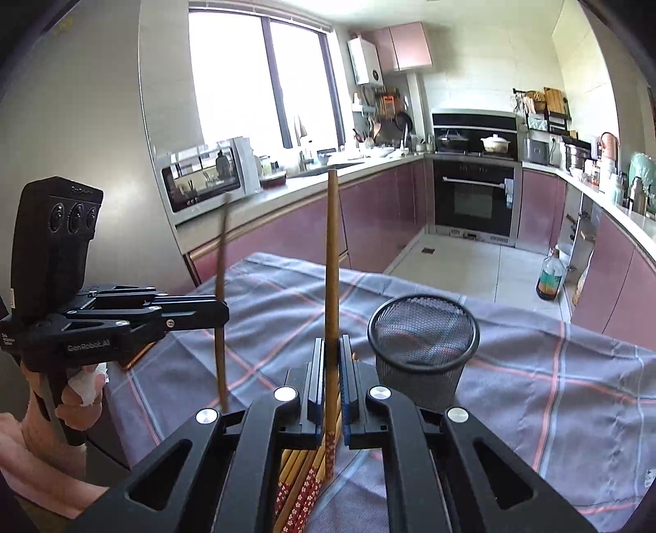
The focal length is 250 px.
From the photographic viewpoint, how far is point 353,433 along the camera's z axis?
2.61 inches

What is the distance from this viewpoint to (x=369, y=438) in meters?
0.067

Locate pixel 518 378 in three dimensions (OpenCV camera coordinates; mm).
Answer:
(205, 103, 201)

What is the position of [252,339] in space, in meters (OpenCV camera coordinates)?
(-0.109, 0.078, 0.337)

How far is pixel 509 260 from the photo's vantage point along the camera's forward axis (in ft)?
5.494

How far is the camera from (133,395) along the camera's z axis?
0.256 meters

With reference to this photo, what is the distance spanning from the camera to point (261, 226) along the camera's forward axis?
0.785 metres

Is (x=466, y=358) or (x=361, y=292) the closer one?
(x=466, y=358)

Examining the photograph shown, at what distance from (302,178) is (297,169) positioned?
39.9 centimetres

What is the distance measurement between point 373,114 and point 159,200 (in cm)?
233.1

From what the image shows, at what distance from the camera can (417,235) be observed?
2179mm

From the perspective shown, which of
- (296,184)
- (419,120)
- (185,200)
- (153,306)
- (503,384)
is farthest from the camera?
(419,120)

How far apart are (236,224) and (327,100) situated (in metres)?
1.907

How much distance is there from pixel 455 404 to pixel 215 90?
1.708 m

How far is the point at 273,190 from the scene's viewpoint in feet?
3.135

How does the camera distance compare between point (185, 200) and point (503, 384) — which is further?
point (185, 200)

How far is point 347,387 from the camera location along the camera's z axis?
8.5 cm

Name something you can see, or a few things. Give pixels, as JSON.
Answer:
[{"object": "red-patterned chopstick", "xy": [331, 263]}]
